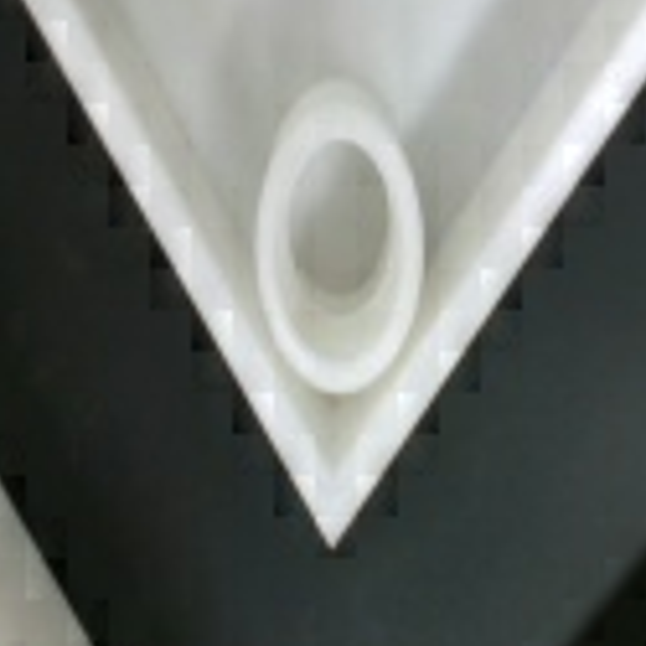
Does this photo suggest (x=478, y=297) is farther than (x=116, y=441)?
No

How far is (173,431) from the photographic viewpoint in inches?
7.48

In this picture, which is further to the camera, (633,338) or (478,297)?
(633,338)

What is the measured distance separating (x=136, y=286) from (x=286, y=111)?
1.64 inches

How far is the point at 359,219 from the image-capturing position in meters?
0.18

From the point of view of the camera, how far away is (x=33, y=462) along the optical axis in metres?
0.19

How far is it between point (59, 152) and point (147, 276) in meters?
0.02

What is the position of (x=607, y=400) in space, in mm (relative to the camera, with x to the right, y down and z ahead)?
(66, 10, 187)

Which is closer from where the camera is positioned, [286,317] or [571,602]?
[286,317]

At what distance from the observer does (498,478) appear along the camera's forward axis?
0.19 meters

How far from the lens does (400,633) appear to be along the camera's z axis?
0.648 ft

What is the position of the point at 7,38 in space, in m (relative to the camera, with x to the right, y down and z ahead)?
(-0.066, -0.033, 0.177)

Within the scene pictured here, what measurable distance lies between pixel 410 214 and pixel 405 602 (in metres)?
0.07

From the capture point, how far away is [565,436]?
0.19 meters

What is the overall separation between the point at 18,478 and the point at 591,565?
136 mm

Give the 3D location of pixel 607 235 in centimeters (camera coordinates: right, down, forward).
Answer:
(6.4, -1.1, 18.1)

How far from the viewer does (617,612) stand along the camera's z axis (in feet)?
0.64

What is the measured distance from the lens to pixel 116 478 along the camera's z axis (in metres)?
0.19

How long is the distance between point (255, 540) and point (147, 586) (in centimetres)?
2.7

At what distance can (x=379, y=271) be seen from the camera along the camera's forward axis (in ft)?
0.56

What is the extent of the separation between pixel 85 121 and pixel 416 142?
0.07m
